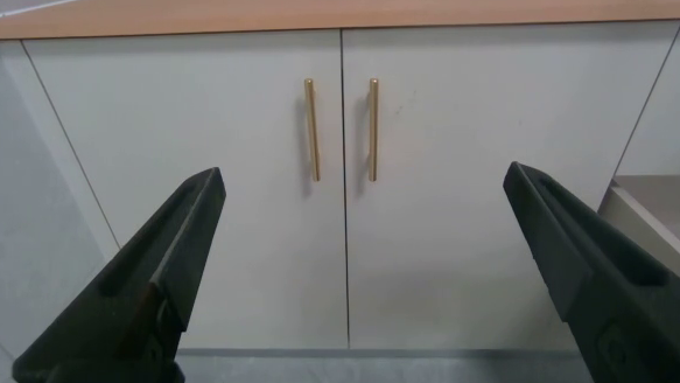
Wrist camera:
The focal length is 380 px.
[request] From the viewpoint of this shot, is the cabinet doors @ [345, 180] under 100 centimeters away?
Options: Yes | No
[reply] Yes
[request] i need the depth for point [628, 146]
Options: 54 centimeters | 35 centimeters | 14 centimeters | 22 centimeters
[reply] 54 centimeters
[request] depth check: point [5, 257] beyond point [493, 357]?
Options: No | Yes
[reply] No
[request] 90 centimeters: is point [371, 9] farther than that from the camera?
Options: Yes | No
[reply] No
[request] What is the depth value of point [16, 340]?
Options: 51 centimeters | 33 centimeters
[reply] 51 centimeters
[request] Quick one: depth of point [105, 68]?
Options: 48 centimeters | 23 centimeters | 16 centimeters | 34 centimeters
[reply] 48 centimeters
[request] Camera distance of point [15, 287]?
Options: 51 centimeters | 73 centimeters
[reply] 51 centimeters
